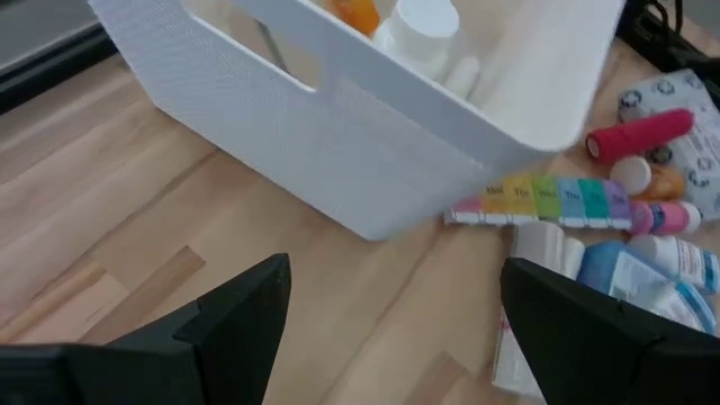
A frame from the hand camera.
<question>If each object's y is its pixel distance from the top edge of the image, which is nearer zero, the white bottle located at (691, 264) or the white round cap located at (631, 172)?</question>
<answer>the white round cap</answer>
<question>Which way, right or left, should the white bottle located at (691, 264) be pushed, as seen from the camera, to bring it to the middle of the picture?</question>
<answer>left</answer>
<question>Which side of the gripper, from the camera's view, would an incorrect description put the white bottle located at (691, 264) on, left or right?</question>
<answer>left</answer>
